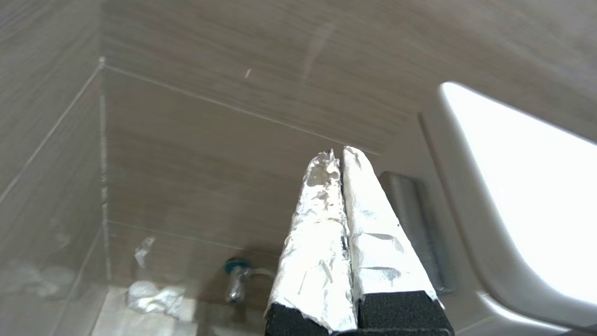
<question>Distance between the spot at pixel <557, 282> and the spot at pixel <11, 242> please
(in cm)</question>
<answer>37.1</answer>
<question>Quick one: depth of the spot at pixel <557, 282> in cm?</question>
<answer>16.7</answer>
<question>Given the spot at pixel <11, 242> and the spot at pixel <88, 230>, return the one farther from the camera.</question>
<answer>spot at pixel <88, 230></answer>
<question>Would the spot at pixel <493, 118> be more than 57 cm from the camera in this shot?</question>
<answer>no</answer>
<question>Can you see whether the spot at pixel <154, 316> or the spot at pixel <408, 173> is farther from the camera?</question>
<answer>spot at pixel <154, 316></answer>
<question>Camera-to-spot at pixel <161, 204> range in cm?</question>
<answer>54.3</answer>
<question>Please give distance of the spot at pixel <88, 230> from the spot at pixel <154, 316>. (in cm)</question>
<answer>34.8</answer>
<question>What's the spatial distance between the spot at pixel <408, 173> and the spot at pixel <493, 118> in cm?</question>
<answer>7.6</answer>
